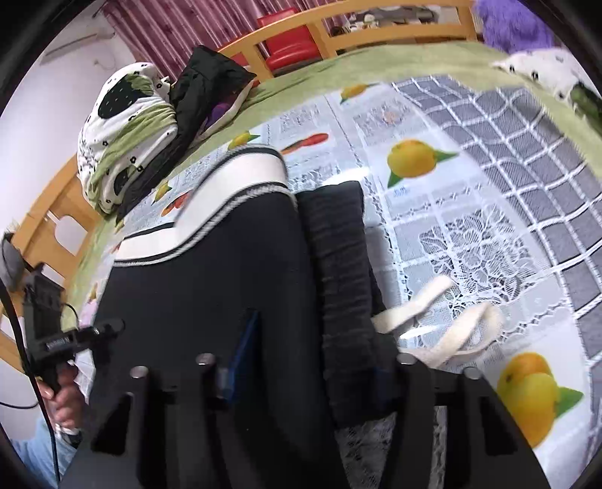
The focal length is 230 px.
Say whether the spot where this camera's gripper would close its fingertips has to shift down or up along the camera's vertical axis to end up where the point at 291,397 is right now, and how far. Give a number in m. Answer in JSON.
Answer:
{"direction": "down", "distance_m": 0.026}

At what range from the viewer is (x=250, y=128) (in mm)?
468

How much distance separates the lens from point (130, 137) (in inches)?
18.90

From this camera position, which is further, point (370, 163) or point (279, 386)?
point (370, 163)

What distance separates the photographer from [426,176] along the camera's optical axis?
187mm

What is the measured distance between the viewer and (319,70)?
0.585 metres

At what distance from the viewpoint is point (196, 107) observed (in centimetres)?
52.5

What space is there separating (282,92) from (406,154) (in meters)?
0.563

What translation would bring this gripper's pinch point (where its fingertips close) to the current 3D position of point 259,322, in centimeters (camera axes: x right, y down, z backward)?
(-2.6, -0.2, 1.1)

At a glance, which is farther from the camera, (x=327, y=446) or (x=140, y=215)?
(x=140, y=215)

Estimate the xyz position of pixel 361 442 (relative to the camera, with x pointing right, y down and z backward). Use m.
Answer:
(0.032, 0.108, -0.099)

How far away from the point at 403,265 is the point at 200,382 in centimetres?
14.4

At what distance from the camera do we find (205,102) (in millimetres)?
534

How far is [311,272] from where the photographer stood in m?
0.124

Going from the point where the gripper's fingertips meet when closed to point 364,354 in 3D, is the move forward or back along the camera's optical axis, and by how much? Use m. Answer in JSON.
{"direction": "back", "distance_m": 0.036}

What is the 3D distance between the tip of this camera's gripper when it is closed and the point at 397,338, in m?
0.058

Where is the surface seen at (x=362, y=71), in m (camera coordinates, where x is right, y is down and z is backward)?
(0.155, -0.500, -0.467)

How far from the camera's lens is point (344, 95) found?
348 millimetres

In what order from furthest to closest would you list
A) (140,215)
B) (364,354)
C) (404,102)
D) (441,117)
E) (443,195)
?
(140,215) → (404,102) → (441,117) → (443,195) → (364,354)

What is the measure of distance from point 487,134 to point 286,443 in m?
0.318

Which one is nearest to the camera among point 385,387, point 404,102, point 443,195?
point 385,387

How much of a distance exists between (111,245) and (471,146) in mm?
813

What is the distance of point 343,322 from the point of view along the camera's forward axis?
0.109m

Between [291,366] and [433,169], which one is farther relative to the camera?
[433,169]

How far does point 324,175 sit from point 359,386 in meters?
0.215

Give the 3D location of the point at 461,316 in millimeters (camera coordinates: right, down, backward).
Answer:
(94, 36, -114)

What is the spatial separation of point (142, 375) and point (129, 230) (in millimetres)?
581
